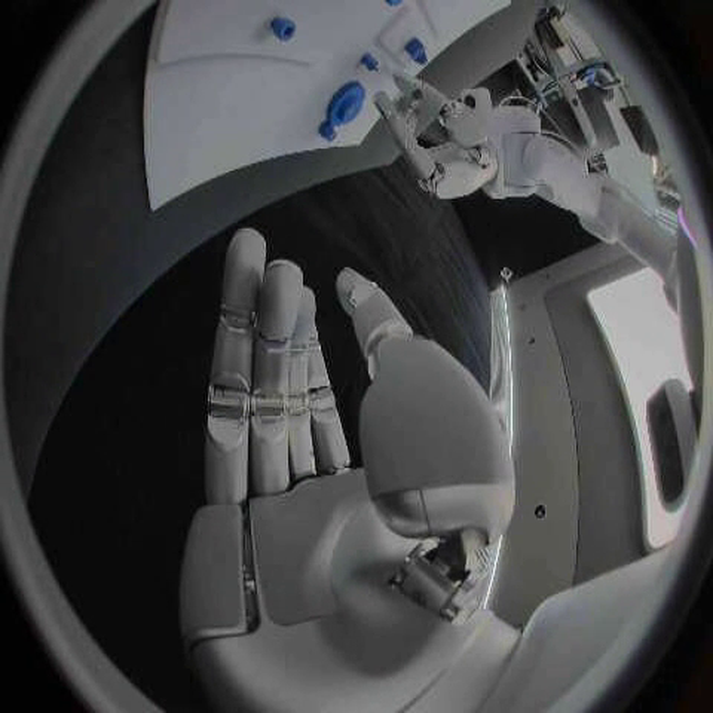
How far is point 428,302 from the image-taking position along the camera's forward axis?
1.194 m

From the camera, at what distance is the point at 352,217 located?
2.864 ft

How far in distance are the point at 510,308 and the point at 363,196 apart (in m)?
2.563

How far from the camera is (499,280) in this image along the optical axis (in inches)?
100.75

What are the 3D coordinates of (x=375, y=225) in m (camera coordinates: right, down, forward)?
(0.127, -0.556, 0.972)

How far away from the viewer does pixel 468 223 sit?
2.313m

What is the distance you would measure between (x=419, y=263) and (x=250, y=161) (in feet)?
3.968

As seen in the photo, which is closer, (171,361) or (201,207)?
(201,207)

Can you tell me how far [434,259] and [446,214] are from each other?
34.43 inches

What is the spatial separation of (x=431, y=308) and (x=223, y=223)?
120.5 centimetres

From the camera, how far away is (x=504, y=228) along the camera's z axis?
6.883 feet

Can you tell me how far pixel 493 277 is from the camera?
2587 mm

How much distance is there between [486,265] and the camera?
2.543 metres

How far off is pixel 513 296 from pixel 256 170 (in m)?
3.317

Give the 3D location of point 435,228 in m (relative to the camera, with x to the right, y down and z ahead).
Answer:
(0.740, -0.895, 1.521)

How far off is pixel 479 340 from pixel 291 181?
206.1 centimetres

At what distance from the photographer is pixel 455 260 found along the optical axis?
169.3 centimetres

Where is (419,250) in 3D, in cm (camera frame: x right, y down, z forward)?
(46.2, -57.1, 123.4)

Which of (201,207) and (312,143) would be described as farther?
(312,143)

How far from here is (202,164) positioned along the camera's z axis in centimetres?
12.2
